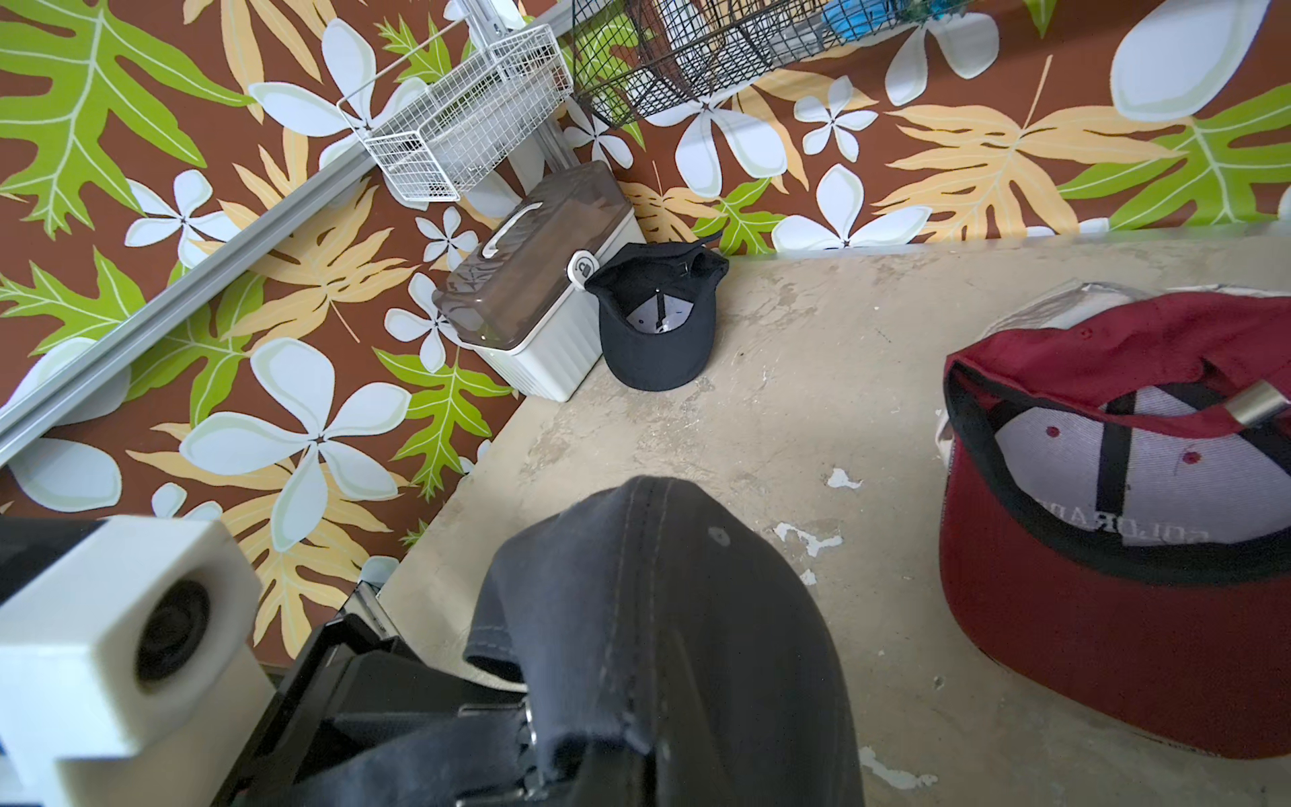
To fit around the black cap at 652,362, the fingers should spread 16.7 centimetres.
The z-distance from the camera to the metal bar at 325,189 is 58.6 centimetres.
